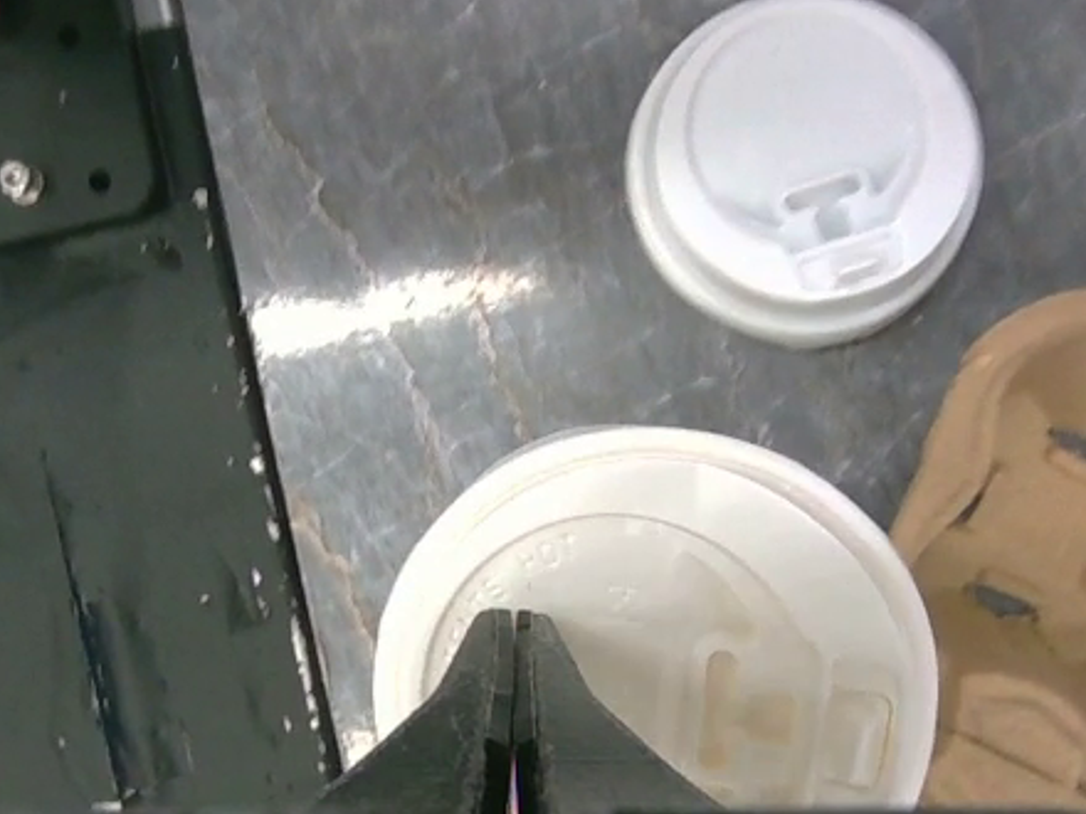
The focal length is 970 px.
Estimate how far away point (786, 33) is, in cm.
24.0
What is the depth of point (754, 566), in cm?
15.0
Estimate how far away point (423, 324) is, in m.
0.27
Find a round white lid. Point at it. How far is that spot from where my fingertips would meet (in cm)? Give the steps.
Where the fingertips would meet: at (516, 640), depth ≈ 14.9 cm
Round white lid: at (805, 151), depth ≈ 24.1 cm
Ahead = object depth − fingertip depth = 24.1 − 14.9 = 9.2 cm
Right of the fingertips ≈ 7.1 cm
Down from the fingertips ≈ -10.9 cm
Straight-line distance = √(ahead² + right² + down²) = √(9.2² + 7.1² + (-10.9)²) = 15.9 cm
